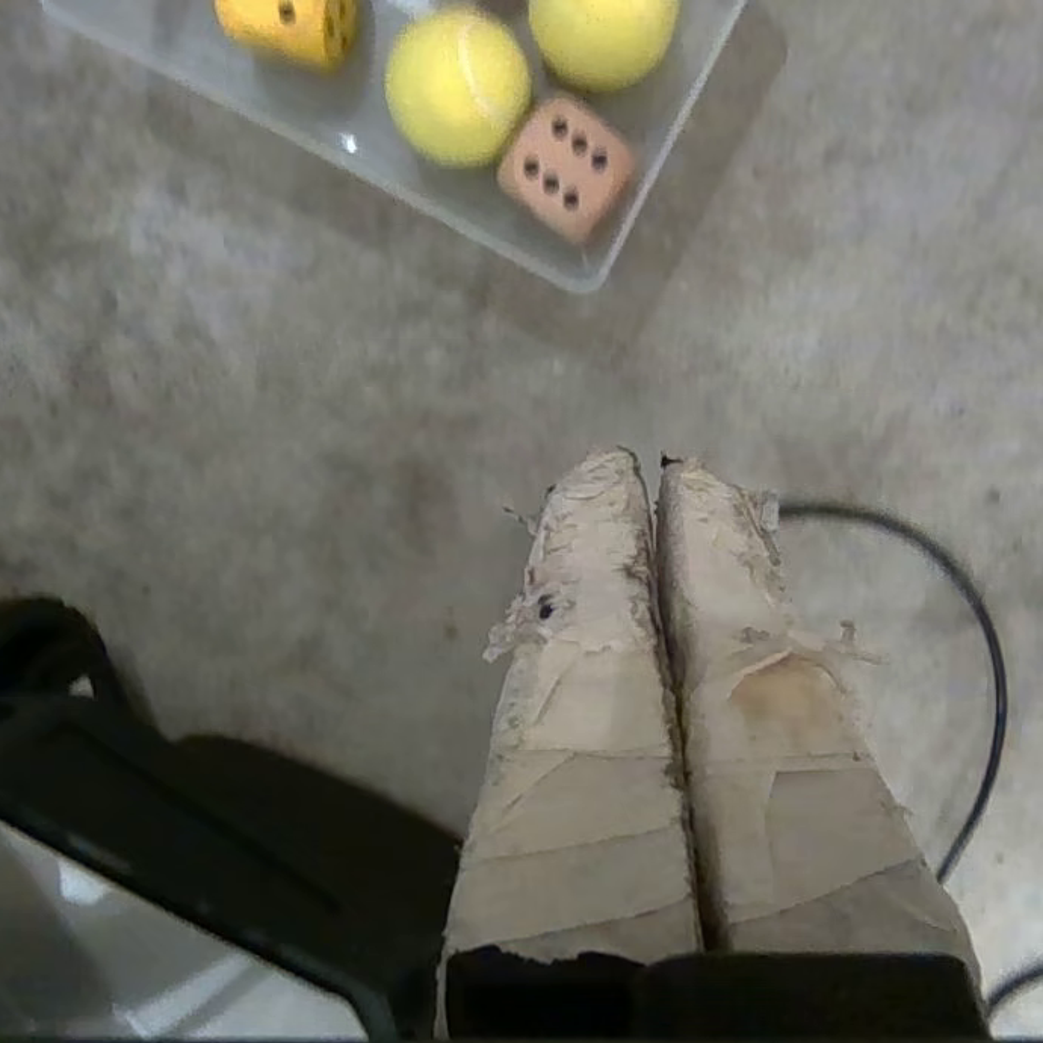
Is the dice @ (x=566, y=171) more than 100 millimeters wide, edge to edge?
Nope
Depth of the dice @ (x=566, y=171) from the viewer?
420 millimeters
